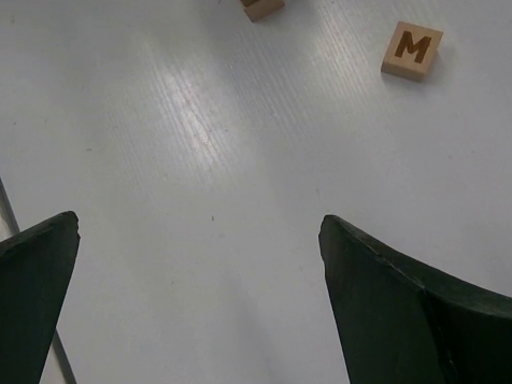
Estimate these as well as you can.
(1) What forward distance along the tool axis separates the fingertips from the lettered block at pixel (412, 50)?
Solution: Around 6.4 inches.
(2) Horizontally speaking, is the lettered block at pixel (412, 50) right of the tool tip? Answer yes or no.
Solution: Yes.
